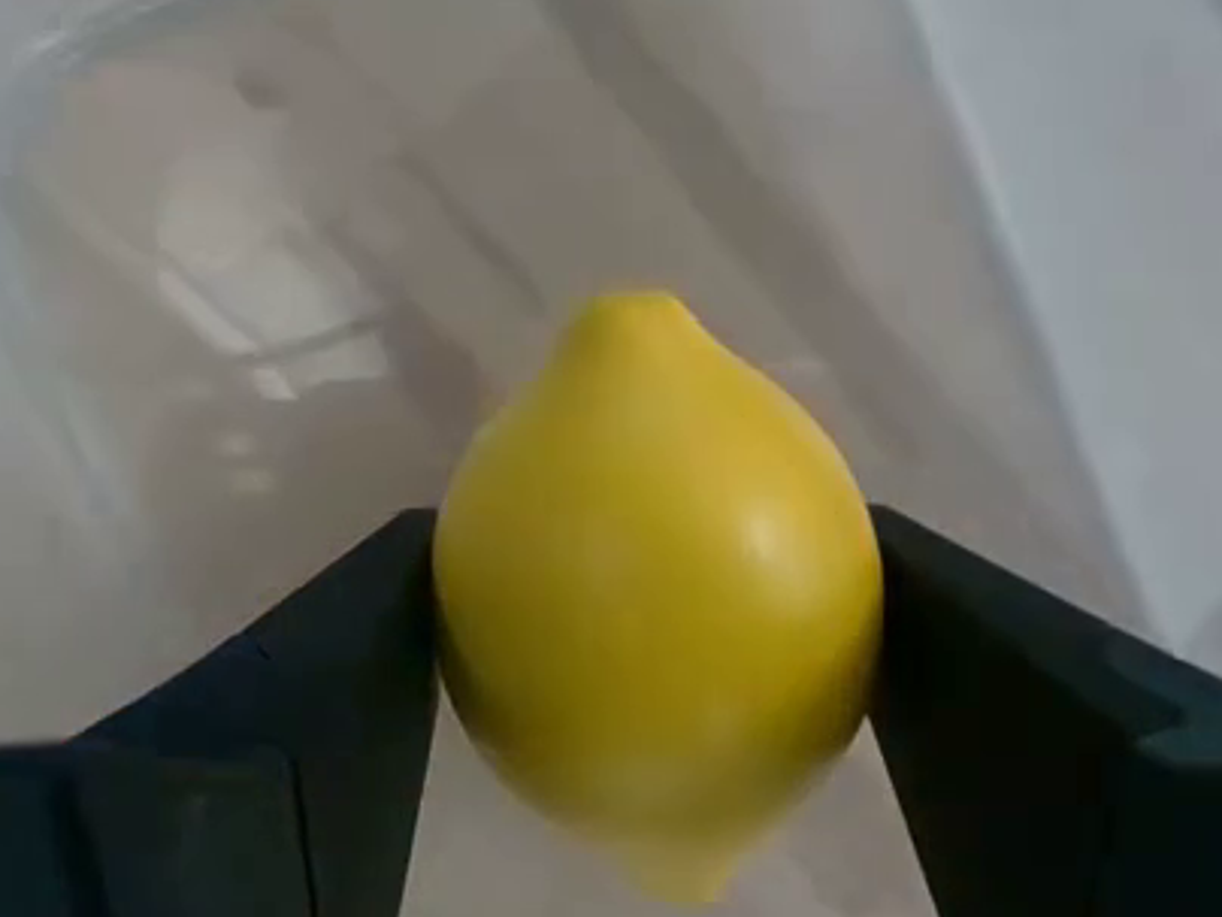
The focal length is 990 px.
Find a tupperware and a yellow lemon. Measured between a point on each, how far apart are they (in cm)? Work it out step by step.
Tupperware: pixel (182, 19), depth ≈ 12.1 cm
Yellow lemon: pixel (657, 579), depth ≈ 7.9 cm
Offset across the image ≈ 8.2 cm
Depth offset = 12.1 - 7.9 = 4.2 cm
Total distance = sqrt(offset across the image^2 + depth offset^2) = sqrt(8.2^2 + 4.2^2) = 9.2 cm
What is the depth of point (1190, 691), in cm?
6.5
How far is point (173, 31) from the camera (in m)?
0.121
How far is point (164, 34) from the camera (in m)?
0.121
